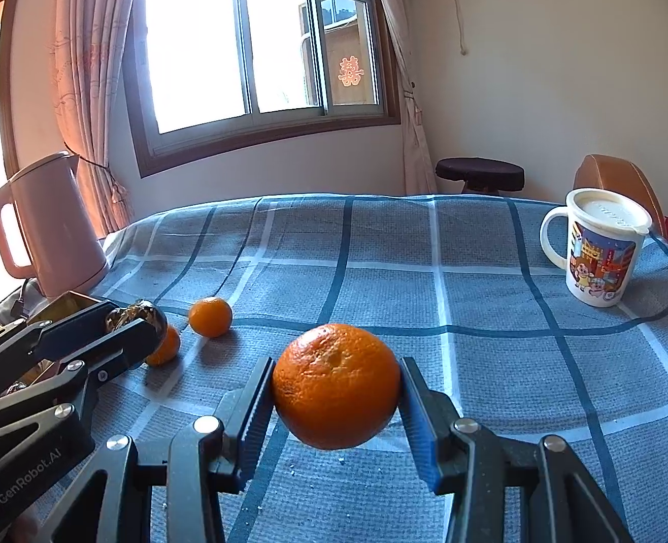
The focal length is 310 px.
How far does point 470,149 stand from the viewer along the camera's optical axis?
2.120 m

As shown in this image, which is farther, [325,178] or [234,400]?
[325,178]

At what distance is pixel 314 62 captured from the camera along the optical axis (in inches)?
61.65

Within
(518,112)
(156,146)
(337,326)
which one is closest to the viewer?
(337,326)

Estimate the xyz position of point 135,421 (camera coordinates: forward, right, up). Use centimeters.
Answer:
(17.5, -14.6, -10.8)

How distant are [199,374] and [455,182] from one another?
2339mm

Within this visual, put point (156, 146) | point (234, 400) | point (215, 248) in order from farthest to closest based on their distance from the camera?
point (156, 146) > point (215, 248) > point (234, 400)

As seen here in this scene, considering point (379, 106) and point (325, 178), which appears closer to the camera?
point (325, 178)

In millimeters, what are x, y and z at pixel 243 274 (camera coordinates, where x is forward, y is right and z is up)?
(348, -104, -3)

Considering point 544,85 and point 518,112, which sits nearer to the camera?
point 544,85

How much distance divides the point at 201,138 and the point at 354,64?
132.8 centimetres

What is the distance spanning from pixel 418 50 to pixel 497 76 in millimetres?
677

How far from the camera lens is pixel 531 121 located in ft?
5.587

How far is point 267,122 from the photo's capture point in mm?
1439

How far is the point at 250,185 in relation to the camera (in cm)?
140.7

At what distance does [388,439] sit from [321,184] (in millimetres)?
1696

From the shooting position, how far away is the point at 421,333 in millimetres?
237

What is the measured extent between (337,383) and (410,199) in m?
0.324

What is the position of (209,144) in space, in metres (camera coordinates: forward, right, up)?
(1.196, -0.535, 0.556)

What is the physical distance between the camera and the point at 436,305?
269 mm

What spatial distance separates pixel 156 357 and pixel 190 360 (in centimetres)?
3.0

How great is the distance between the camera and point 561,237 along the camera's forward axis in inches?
11.08

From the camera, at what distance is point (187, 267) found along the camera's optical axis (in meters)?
0.386
